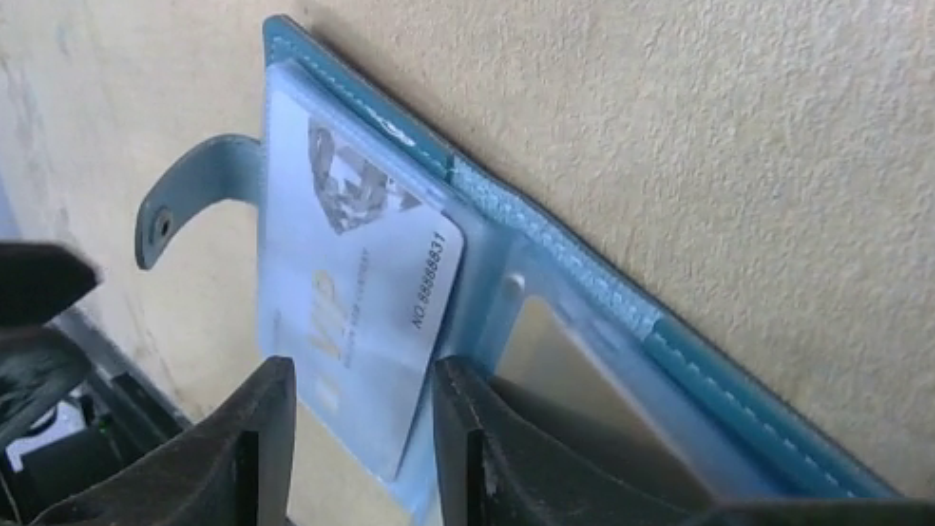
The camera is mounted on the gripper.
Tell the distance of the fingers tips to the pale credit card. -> Approx. 23 mm.
